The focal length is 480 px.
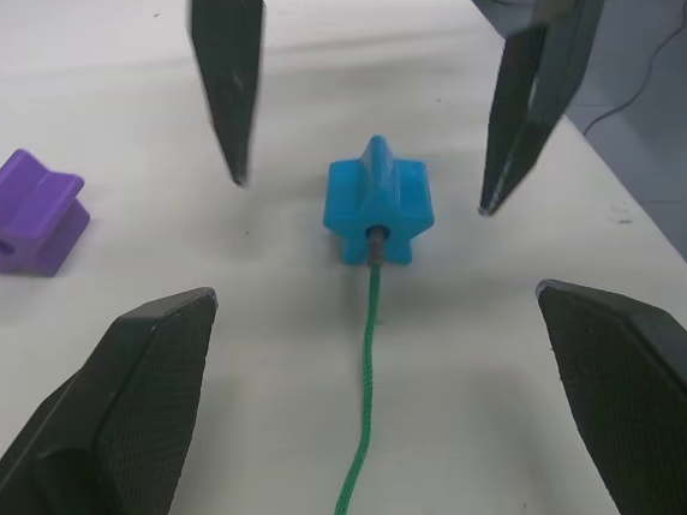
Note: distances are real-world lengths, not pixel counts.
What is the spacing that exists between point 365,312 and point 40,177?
0.12 metres

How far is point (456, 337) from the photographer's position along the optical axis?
0.13 metres

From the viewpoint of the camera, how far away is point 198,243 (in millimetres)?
165

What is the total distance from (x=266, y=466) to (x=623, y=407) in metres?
0.08

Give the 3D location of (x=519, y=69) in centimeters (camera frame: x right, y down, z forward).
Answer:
(4.6, -5.0, 12.4)

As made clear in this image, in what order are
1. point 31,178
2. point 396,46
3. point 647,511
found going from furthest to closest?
point 396,46 → point 31,178 → point 647,511

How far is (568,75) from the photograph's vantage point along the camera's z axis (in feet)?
0.38

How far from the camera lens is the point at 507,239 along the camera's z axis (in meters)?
0.16

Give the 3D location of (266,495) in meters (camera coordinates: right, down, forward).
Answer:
(-0.018, 0.055, 0.108)

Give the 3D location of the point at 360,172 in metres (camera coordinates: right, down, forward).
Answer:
(0.006, -0.027, 0.152)

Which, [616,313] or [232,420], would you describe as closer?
[616,313]

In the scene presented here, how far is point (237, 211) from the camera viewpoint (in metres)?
0.17

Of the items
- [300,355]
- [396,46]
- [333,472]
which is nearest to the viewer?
[333,472]

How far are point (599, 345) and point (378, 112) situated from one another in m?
0.16

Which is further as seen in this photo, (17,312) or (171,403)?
(17,312)

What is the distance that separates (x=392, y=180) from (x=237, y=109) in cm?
4.8

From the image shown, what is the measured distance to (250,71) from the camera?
129mm

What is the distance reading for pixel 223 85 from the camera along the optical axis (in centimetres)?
12.3

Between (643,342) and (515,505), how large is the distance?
0.186ft

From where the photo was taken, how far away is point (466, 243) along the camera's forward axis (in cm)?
15.9

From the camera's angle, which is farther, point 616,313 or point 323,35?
point 323,35

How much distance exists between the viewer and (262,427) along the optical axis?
4.68 inches
